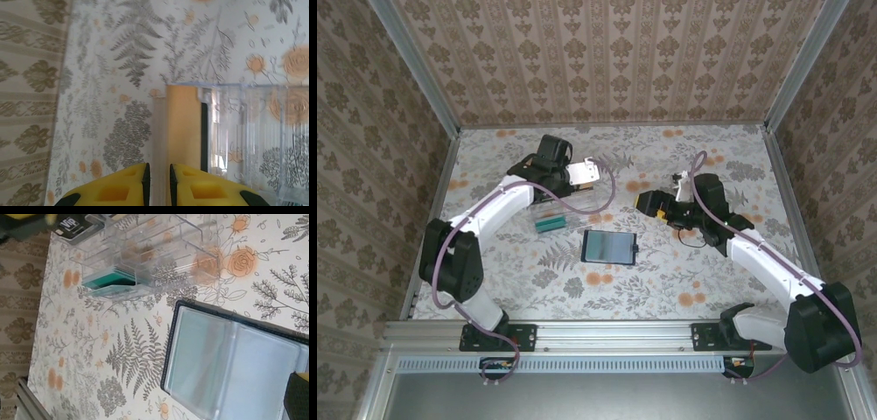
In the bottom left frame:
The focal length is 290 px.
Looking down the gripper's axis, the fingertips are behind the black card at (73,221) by 29.0 centimeters.
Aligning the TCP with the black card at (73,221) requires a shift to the left.
